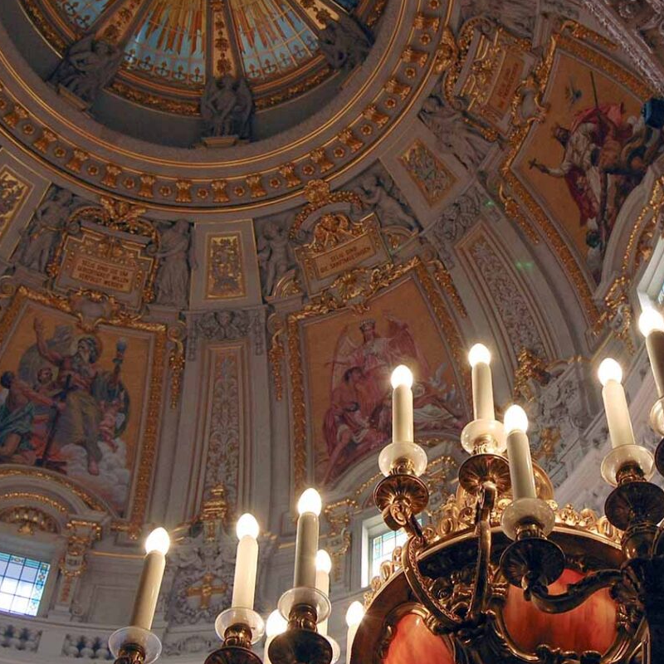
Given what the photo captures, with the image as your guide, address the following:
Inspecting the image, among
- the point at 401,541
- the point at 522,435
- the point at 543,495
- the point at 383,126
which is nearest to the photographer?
the point at 522,435

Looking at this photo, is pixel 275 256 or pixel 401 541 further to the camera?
pixel 275 256

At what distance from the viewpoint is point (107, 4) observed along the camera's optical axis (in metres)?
15.5

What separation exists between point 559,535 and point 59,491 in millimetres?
9288

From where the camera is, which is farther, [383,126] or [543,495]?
[383,126]

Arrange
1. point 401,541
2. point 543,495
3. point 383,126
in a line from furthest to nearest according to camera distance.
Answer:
point 383,126 → point 401,541 → point 543,495

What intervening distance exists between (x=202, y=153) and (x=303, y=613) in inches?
439

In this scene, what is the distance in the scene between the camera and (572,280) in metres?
12.6

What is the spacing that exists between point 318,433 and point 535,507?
10.0m

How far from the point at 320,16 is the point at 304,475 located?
617 cm

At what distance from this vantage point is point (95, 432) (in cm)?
1438

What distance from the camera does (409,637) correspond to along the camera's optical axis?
5.15 metres

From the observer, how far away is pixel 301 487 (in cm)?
1383

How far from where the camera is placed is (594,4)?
6.47 m

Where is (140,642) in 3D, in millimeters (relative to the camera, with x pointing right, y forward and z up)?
(-801, 4811, -1298)

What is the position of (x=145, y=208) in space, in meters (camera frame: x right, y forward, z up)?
(-2.47, 15.15, 1.64)

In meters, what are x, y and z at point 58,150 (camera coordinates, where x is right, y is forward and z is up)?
(-3.55, 14.80, 2.35)

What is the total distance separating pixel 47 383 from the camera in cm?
1450

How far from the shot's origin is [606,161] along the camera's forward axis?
12200mm

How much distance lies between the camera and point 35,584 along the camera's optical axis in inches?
495

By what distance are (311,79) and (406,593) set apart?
11.3m

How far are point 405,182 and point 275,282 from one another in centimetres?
219

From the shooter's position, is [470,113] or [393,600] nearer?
[393,600]
